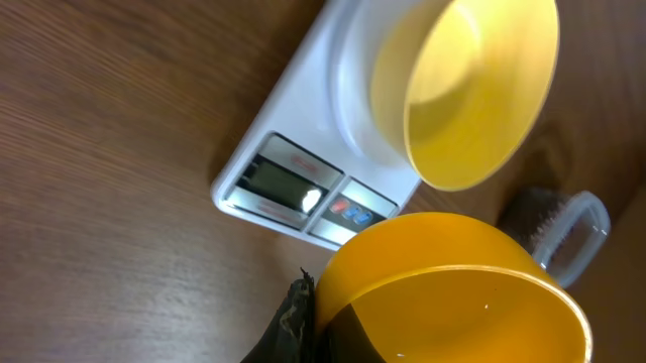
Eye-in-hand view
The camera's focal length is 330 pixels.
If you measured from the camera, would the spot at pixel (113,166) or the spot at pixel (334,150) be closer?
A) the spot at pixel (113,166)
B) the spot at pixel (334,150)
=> A
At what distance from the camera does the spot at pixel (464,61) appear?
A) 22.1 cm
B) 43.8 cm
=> A
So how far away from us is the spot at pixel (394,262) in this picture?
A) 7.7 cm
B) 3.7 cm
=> A
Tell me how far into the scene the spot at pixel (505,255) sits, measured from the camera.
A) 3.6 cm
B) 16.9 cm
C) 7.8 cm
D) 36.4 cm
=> C
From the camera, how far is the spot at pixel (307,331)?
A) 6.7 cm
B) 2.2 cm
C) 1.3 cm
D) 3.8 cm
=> A
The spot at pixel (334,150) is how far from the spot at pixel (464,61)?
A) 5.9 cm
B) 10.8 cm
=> B
